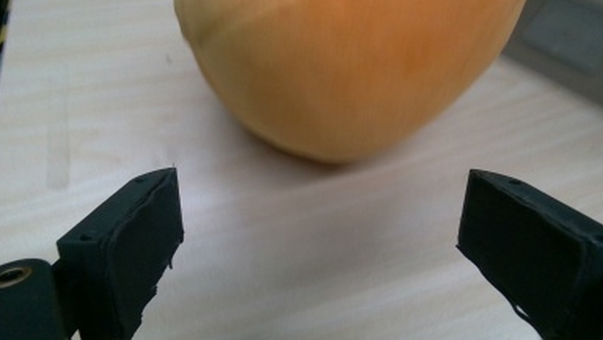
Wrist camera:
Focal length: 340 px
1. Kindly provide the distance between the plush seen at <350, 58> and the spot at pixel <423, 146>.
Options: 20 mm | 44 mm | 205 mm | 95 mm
95 mm
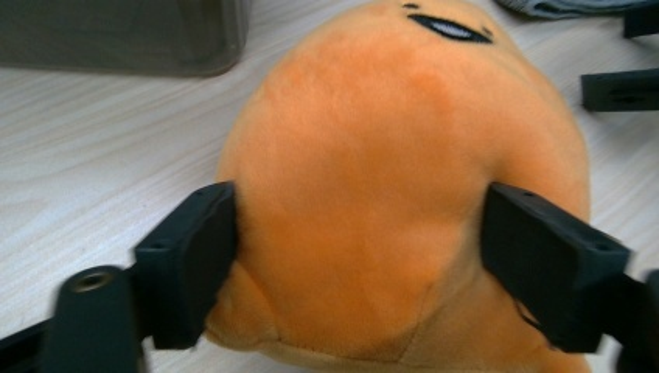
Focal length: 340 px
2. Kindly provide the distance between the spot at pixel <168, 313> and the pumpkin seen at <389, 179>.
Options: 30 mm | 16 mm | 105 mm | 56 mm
56 mm
